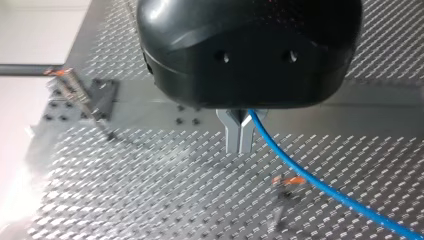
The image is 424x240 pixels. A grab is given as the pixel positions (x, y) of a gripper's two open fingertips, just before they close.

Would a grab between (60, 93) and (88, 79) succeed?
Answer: Yes

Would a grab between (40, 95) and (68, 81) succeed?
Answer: No

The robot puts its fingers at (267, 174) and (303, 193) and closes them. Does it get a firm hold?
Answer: Yes

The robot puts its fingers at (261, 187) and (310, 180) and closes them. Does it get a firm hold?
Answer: Yes

